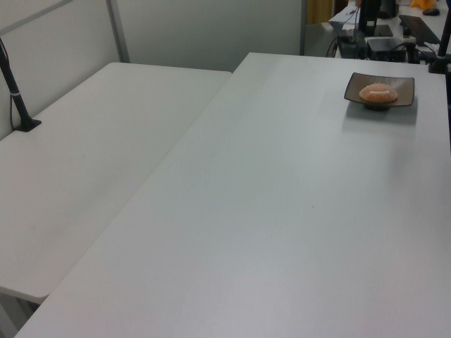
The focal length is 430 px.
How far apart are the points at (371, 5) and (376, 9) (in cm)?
1.6
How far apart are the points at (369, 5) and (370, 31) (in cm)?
6.7
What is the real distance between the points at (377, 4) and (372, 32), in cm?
6.9
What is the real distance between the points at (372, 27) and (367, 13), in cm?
4.3
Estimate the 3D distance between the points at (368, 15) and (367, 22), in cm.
3.3
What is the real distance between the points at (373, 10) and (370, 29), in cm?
4.4
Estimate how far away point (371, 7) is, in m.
1.034
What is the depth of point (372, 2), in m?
1.030
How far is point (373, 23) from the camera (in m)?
1.063
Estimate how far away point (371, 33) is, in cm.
107.6
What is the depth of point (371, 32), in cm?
107.5
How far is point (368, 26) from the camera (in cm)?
107.0
